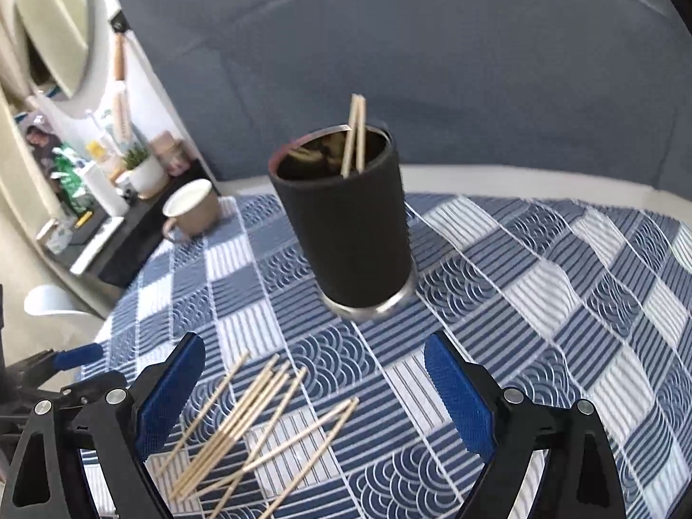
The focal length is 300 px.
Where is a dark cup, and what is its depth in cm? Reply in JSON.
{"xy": [350, 225], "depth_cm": 21.7}
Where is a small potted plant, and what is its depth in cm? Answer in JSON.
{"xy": [148, 177], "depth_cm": 54.8}
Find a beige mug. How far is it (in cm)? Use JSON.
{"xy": [193, 210], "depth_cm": 46.2}
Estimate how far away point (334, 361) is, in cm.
27.5
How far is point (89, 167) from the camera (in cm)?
49.2
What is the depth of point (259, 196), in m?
0.526
